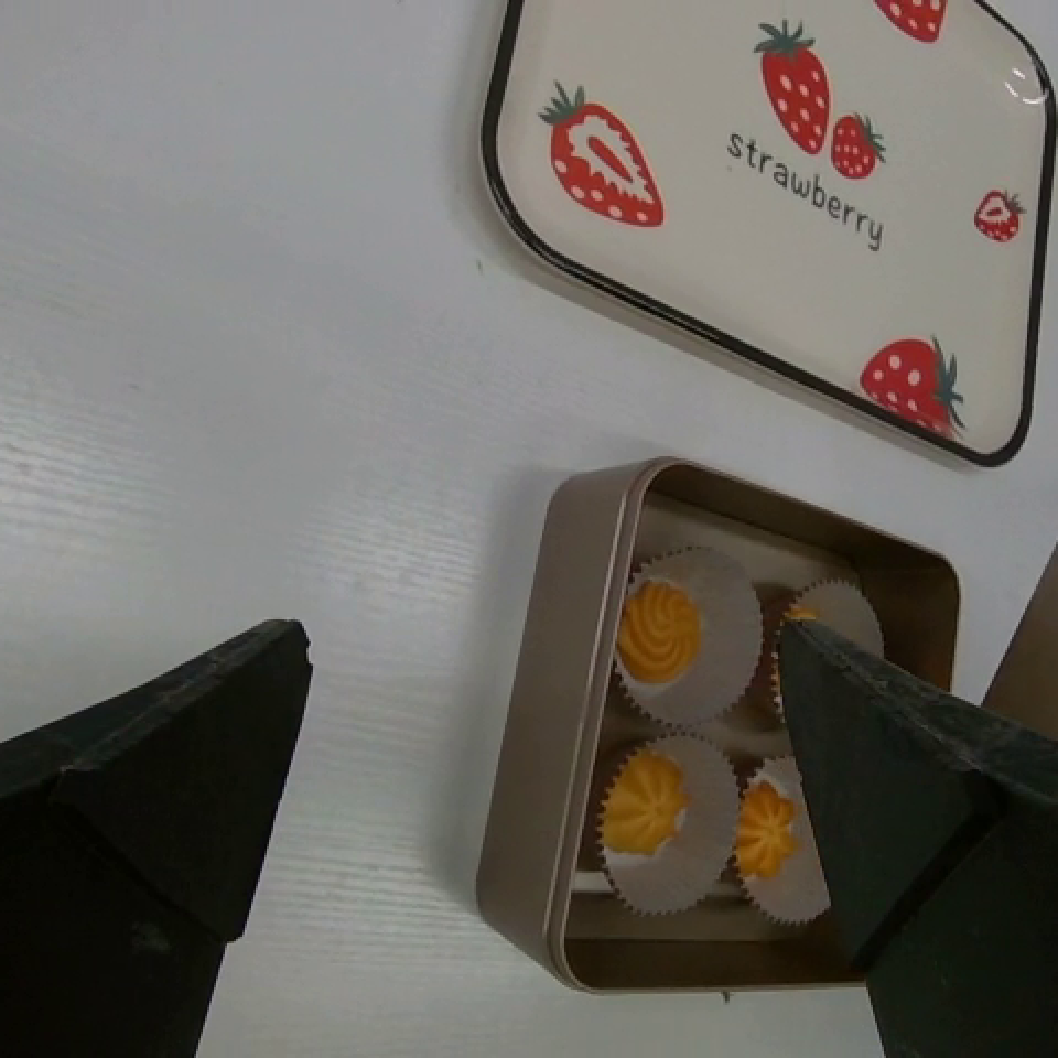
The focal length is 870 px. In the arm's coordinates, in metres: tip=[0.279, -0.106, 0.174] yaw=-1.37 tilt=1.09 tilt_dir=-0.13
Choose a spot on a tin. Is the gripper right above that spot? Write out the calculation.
Tin: at (536, 761)
Where the gripper would land: (304, 637)
Error right in the picture ≈ 0.076 m
Error up in the picture ≈ -0.044 m
Picture right, in the arm's axes = (cos(yaw), sin(yaw)) = (cos(-1.37), sin(-1.37)) = (0.199, -0.980)
Picture up, in the arm's axes = (-sin(yaw), cos(yaw)) = (0.980, 0.199)
Move = error right × picture right + error up × picture up = 0.076 × (0.199, -0.980) + (-0.044) × (0.980, 0.199) = (-0.028, -0.083) m
Goal = tip + move = (0.279, -0.106) + (-0.028, -0.083) = (0.251, -0.189) m
Length of the move = √((-0.028)² + (-0.083)²) = 0.088 m
Lined up (within 0.02 m)? 0.088 ≥ 0.02, so no
